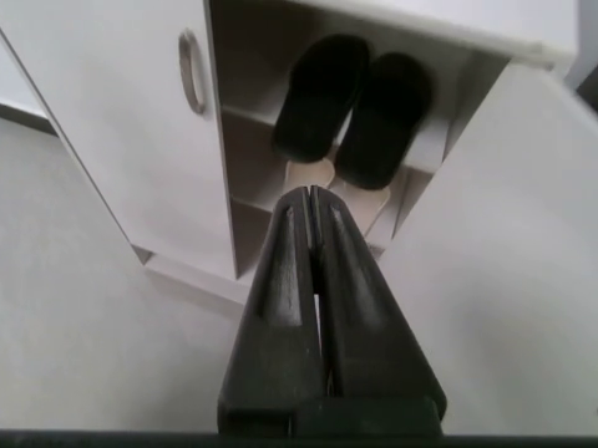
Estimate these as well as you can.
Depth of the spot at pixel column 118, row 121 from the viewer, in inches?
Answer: 21.8in
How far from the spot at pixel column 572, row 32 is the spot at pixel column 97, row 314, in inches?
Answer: 44.1in
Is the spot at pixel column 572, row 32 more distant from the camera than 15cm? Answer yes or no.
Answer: Yes
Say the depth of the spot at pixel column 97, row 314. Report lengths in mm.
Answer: 1062mm
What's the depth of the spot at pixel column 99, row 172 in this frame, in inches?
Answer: 27.8in
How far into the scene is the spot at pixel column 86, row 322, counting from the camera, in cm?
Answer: 105.0cm
